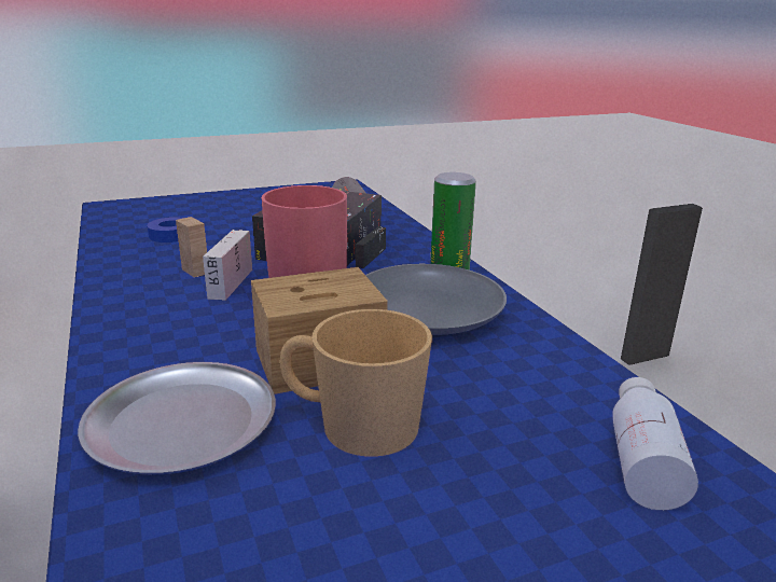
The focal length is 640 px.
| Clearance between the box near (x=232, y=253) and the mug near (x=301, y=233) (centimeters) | 4 cm |
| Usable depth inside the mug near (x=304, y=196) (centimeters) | 12 cm |
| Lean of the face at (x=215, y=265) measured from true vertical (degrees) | 0 degrees |
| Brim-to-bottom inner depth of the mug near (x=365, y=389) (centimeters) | 8 cm |
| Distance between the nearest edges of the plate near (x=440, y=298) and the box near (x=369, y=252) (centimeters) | 6 cm |
